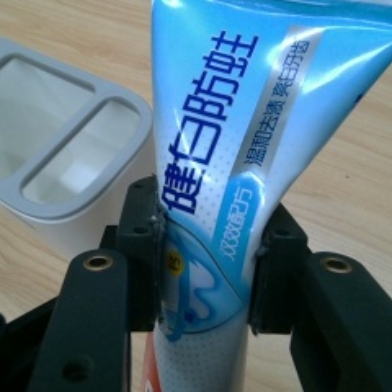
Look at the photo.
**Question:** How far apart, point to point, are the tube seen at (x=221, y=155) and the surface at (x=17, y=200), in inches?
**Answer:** 4.1 inches

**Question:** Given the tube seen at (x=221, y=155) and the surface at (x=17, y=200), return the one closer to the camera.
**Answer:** the tube seen at (x=221, y=155)

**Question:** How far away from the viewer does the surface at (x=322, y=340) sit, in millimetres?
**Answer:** 68 millimetres

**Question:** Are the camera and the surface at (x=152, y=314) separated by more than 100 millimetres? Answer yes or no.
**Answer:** no

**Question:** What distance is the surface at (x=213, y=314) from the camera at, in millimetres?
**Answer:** 85 millimetres

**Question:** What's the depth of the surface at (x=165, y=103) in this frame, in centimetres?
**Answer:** 7.6 centimetres

